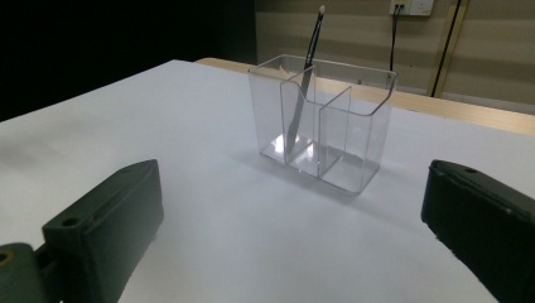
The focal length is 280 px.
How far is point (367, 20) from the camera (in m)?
1.347
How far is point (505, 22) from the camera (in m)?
1.077
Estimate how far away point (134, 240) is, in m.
0.072
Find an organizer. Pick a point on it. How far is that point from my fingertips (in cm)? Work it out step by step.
Where the fingertips would meet: at (288, 167), depth ≈ 11.2 cm
Organizer: at (333, 149), depth ≈ 24.6 cm
Forward = object depth - fingertip depth = 24.6 - 11.2 = 13.4 cm
Right of the fingertips ≈ 5.1 cm
Down from the fingertips ≈ -0.8 cm
Distance = sqrt(forward^2 + right^2 + down^2) = sqrt(13.4^2 + 5.1^2 + (-0.8)^2) = 14.4 cm
